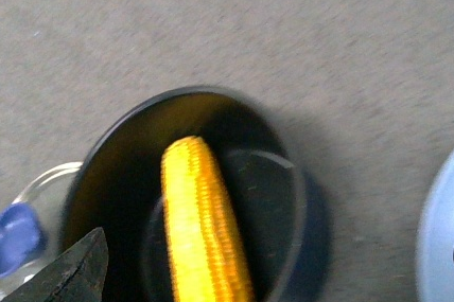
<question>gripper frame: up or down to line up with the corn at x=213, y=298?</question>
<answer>Move the gripper down.</answer>
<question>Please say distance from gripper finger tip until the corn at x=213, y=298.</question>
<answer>The gap is 161 millimeters.</answer>
